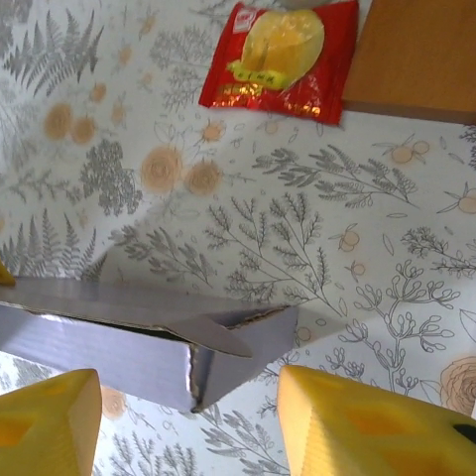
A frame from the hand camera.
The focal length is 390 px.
[request] After releasing the red snack packet at pixel column 279, row 61, which way in the camera image should the wrist move to get to the wooden block at pixel column 426, row 54, right or left?
[reply] right
[request] Packing a shelf left to right in the order shown in the photo, does the wooden block at pixel column 426, row 54 go in after or before the red snack packet at pixel column 279, row 61?
[reply] after
